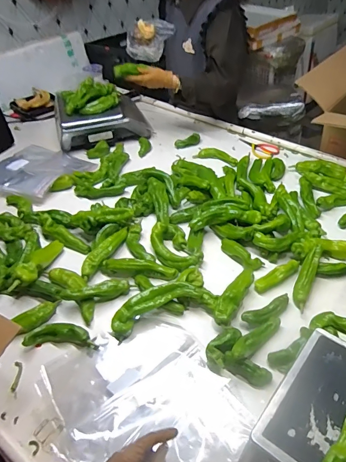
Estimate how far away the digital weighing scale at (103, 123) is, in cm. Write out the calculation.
Edges: (57, 137), (148, 121)
True span ~ 35.9 cm
Span in the image = sqrt((148 - 57)**2 + (137 - 121)**2) = 92 px
Focal length ~ 360 px
Depth = focal length * true span / span in the image = 360 * 35.9 / 92 = 140.5 cm
